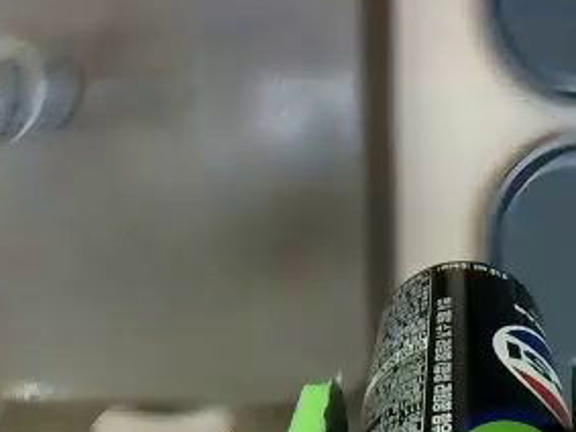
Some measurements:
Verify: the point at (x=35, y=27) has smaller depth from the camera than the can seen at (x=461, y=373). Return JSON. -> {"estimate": false}
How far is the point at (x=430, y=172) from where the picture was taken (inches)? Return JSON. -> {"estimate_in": 15.8}
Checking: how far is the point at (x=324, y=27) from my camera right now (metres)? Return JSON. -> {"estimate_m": 0.386}
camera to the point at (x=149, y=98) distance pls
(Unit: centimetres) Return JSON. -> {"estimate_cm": 40.1}
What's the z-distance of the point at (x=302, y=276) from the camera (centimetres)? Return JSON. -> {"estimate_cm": 41.4}
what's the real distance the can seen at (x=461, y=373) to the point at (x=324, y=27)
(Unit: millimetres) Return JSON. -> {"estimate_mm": 287}
